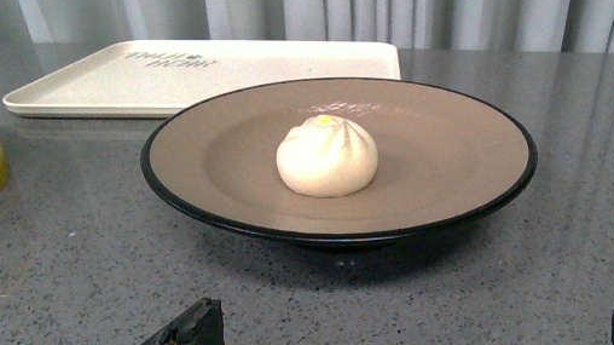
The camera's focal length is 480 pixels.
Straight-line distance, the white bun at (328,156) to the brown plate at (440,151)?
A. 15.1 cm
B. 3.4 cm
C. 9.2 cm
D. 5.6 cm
C
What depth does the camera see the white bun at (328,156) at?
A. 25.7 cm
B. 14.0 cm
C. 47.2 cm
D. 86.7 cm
A
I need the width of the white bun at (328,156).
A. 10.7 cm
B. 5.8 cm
B
